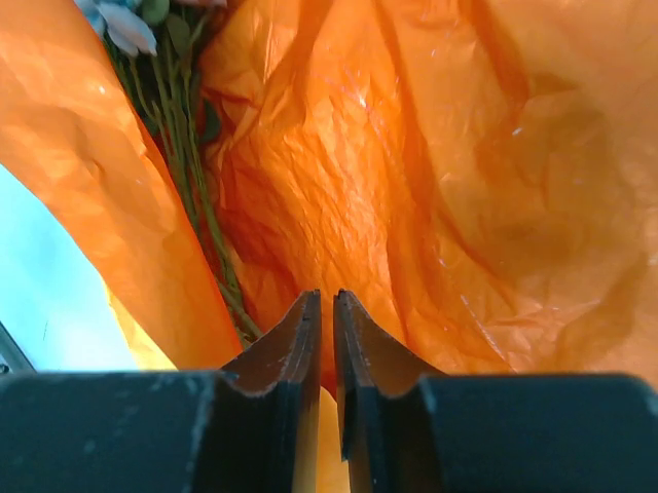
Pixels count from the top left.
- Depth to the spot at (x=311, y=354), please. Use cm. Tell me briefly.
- The spot at (x=311, y=354) sits 9.9 cm from the camera.
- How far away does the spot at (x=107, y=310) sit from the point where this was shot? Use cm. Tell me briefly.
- The distance from the camera to the spot at (x=107, y=310) is 36.3 cm.
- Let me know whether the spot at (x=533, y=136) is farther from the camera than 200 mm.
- nope
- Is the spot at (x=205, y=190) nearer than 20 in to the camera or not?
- yep
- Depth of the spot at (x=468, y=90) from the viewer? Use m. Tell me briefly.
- In this image, the depth of the spot at (x=468, y=90) is roughly 0.155 m.
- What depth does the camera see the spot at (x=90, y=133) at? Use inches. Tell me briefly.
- The estimated depth of the spot at (x=90, y=133) from the camera is 7.7 in.
